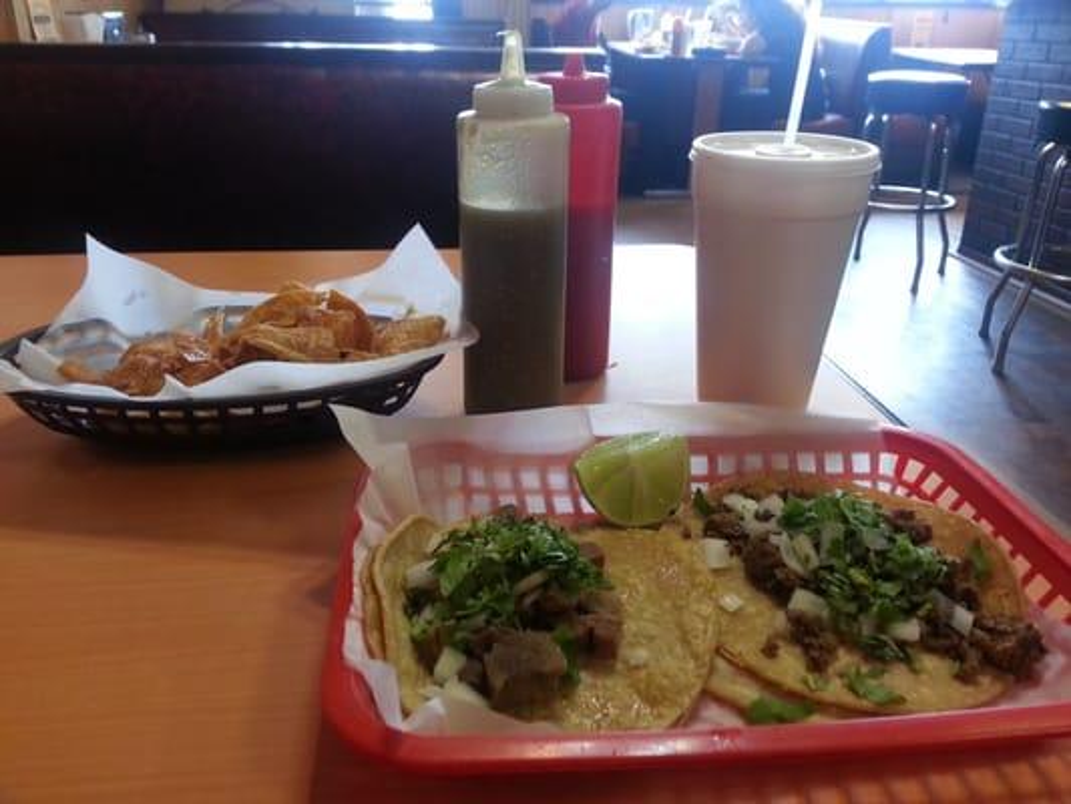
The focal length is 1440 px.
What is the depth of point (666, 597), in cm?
62.1
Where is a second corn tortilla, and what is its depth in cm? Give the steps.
Pixel: (646, 638)
Endpoints: (380, 606), (714, 642)
Span in pixels = √((714 - 380)² + (642 - 606)²) = 336 px
Physical span ≈ 13.8 cm
Distance from the camera = focal length · physical span / span in pixels = 1440 · 13.8 / 336 = 59.1 cm
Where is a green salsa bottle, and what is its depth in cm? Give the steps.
Pixel: (515, 240)
Endpoints: (511, 31), (515, 409)
Span in pixels = √((515 - 511)² + (409 - 31)²) = 378 px
Physical span ≈ 19.0 cm
Distance from the camera = focal length · physical span / span in pixels = 1440 · 19.0 / 378 = 72.4 cm
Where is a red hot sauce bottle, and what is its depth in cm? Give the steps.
Pixel: (587, 212)
Endpoints: (579, 55), (591, 376)
Span in pixels = √((591 - 579)² + (376 - 55)²) = 321 px
Physical span ≈ 17.6 cm
Distance from the camera = focal length · physical span / span in pixels = 1440 · 17.6 / 321 = 79.0 cm
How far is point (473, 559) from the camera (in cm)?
58.6
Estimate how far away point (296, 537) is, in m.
0.661
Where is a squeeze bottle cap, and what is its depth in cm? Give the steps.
Pixel: (513, 87)
Endpoints: (511, 31), (513, 115)
Span in pixels = √((513 - 511)² + (115 - 31)²) = 84 px
Physical span ≈ 4.1 cm
Distance from the camera = focal length · physical span / span in pixels = 1440 · 4.1 / 84 = 70.3 cm
